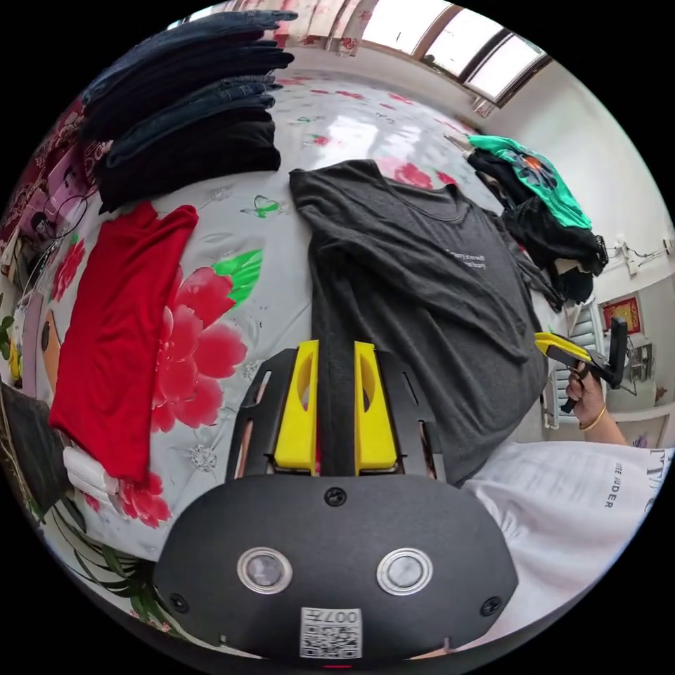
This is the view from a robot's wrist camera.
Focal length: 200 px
Is the camera more than 43 cm away from the surface at x=218, y=211? Write 1 for yes and 0 for no.
0
Estimate the distance from the camera to the surface at x=295, y=232. In cm, please.
~23.9 cm.
Checking: how far is the surface at x=417, y=446 from my camera right now? In cm, please.
~6.4 cm.
What is the Euclidean distance between the surface at x=390, y=270 and the surface at x=456, y=273? In cm, please.
~14.3 cm.
Estimate how far the surface at x=417, y=446 lies from the surface at x=236, y=379 in the physical scene. In cm, please.
~18.7 cm.
I'd like the distance from the camera to the surface at x=390, y=270. In cm, please.
~24.7 cm.
how far away is the surface at x=252, y=223 from the camera in this shot
In cm, please.
~22.7 cm.
what is distance of the surface at x=456, y=273 to the camera
In cm, please.
~29.3 cm.
